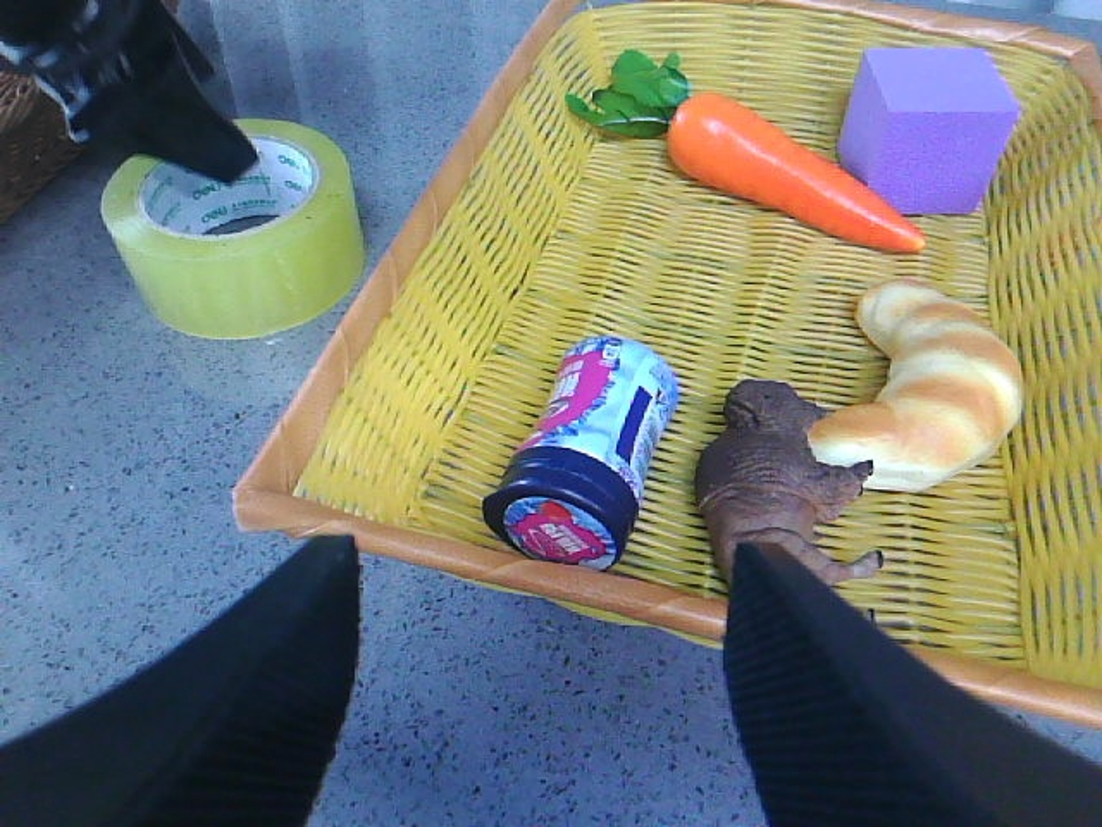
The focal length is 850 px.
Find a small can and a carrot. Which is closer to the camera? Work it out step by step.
Small can: at (563, 503), depth ≈ 26.9 cm
Carrot: at (720, 142), depth ≈ 43.0 cm
Depths: 26.9 < 43.0
Answer: small can
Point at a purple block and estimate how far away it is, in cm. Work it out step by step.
Pixel: (932, 116)
Edge pixels: (850, 105), (1002, 147)
Size in pixels = √((1002 - 850)² + (147 - 105)²) = 158 px
Physical size ≈ 7.6 cm
Depth = focal length × physical size / size in pixels = 850 × 7.6 / 158 = 40.9 cm
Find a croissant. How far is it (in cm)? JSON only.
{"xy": [947, 405], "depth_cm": 31.2}
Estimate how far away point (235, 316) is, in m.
0.382
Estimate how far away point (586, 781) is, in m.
0.269
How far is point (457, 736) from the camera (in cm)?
27.8
